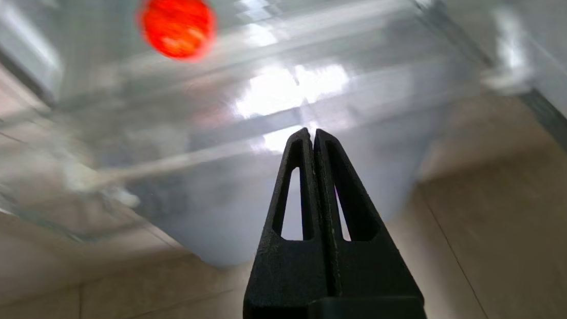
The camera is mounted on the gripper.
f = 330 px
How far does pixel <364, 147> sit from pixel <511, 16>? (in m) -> approximately 0.298 metres
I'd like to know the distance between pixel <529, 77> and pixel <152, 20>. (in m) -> approximately 0.405 metres
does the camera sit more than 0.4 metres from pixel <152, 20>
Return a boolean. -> false
